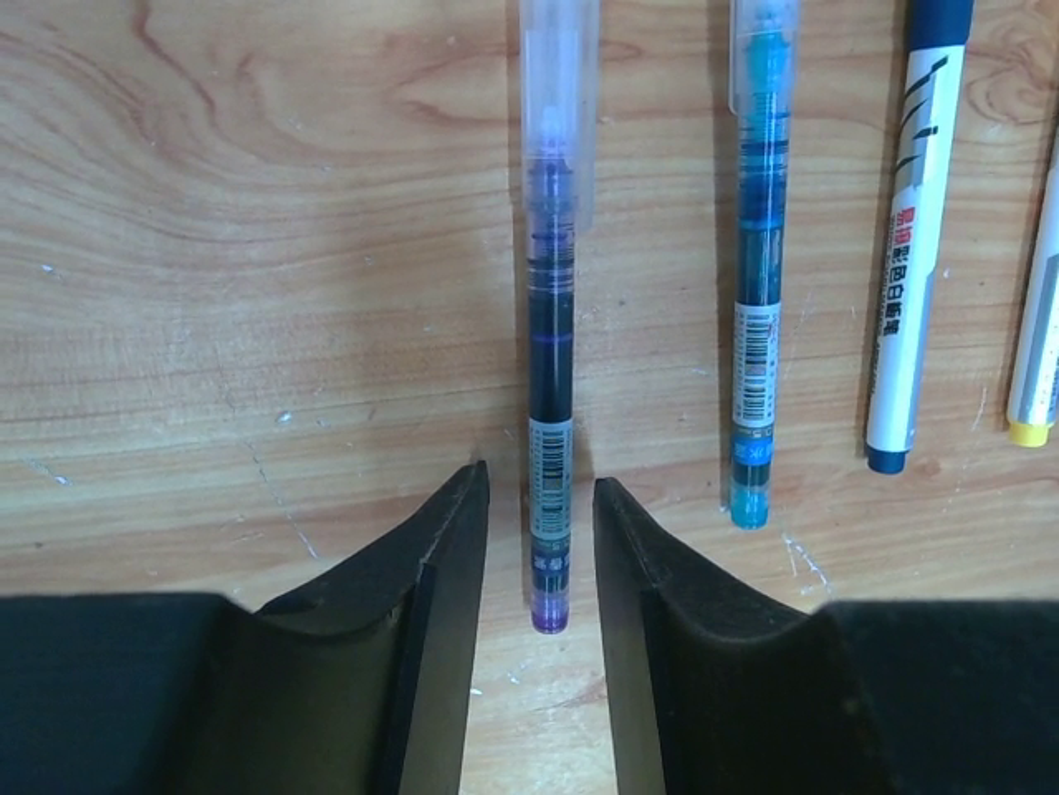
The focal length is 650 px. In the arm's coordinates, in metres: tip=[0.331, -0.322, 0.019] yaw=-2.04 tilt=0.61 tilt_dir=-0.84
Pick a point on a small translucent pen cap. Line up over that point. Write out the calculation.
Small translucent pen cap: at (560, 28)
Spot straight below the gripper: (536, 483)
Gap right in the image ~ 0.003 m
Gap up in the image ~ 0.092 m
Image right, in the arm's axes = (cos(yaw), sin(yaw)) = (cos(-2.04), sin(-2.04)) = (-0.452, -0.892)
Image up, in the arm's axes = (-sin(yaw), cos(yaw)) = (0.892, -0.452)
Move = gap right * image right + gap up * image up = 0.003 * (-0.452, -0.892) + 0.092 * (0.892, -0.452) = (0.081, -0.044) m
Target = tip + move = (0.331, -0.322) + (0.081, -0.044) = (0.412, -0.366) m
Distance to move = sqrt(0.081**2 + (-0.044)**2) = 0.092 m
Lined up already (within 0.02 m)? 0.092 >= 0.02, so no
